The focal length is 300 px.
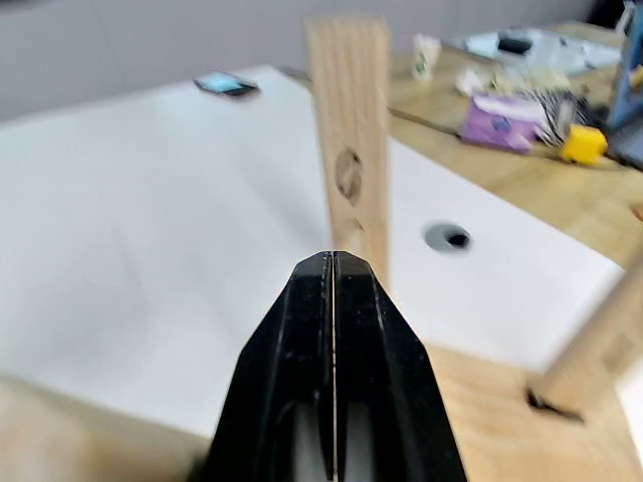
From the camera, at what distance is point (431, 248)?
0.38 m

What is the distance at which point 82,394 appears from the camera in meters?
0.25

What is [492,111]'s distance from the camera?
557 millimetres

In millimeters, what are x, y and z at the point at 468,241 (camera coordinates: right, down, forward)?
(182, -14, 393)

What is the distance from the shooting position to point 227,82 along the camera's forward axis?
0.79 meters

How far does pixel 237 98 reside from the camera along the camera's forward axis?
29.15 inches

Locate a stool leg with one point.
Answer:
(349, 132)

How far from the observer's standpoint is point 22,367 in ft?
0.88

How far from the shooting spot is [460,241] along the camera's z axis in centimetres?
39.3

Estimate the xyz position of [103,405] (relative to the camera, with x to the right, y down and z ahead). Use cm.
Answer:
(-18.1, 12.3, 24.6)

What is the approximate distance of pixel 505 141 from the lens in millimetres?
569
